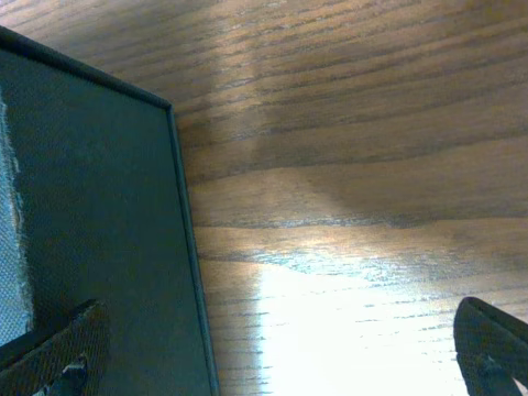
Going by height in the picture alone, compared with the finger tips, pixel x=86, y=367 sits lower.
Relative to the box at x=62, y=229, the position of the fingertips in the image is lower.
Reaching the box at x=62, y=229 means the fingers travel 57 millimetres left, 24 millimetres up and 10 millimetres forward.
